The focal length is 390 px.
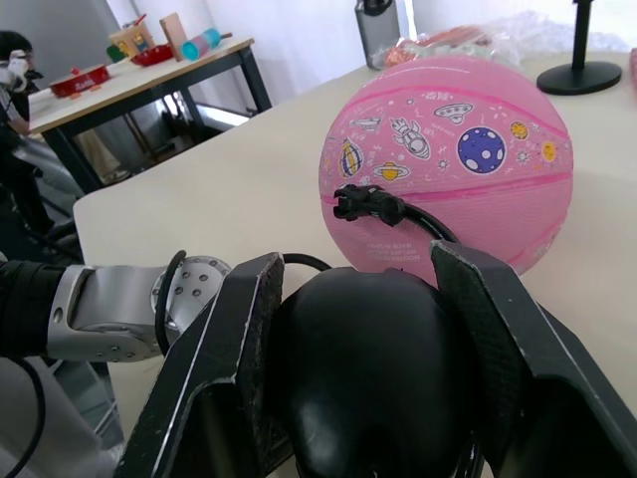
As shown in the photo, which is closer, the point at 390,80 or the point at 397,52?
the point at 390,80

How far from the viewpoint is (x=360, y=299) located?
0.241 feet

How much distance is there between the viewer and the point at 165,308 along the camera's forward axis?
24.4 cm

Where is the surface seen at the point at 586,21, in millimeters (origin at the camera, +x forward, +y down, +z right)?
(501, -281, 348)

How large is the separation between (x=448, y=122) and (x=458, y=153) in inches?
0.74

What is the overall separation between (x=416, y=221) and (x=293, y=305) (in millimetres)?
146

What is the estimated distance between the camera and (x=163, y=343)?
241mm

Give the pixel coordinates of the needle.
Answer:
(366, 205)

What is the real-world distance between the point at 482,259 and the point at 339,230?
0.179 metres

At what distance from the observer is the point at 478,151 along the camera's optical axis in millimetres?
211

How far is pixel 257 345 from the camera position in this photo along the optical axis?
68 mm

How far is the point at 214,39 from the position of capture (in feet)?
5.188

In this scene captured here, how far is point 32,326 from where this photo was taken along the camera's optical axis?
0.231 metres

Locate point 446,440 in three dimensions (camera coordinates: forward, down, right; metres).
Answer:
(0.061, 0.032, 0.020)

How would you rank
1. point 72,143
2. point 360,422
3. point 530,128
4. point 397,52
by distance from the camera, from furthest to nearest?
point 72,143 > point 397,52 > point 530,128 > point 360,422

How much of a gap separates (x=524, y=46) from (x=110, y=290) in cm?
65.6

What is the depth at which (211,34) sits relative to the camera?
61.69 inches

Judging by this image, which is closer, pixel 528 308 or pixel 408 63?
pixel 528 308
